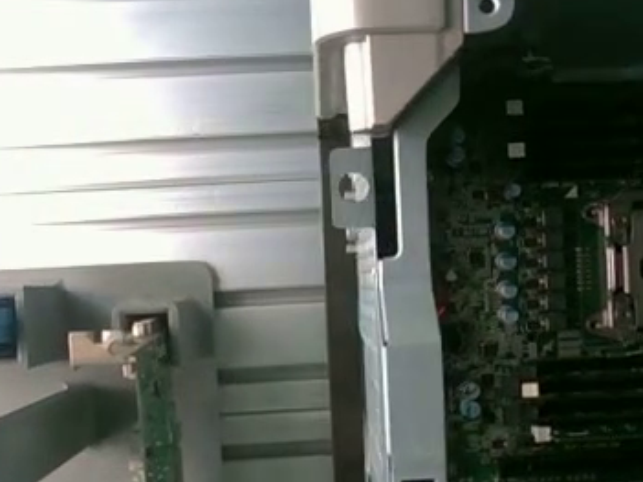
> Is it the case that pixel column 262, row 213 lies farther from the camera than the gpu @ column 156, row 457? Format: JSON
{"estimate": true}
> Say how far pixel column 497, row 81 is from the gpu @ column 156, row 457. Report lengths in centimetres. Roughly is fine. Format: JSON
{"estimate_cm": 23}
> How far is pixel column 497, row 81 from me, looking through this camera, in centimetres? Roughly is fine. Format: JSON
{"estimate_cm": 34}
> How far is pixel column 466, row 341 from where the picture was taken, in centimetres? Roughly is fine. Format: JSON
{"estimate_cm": 35}
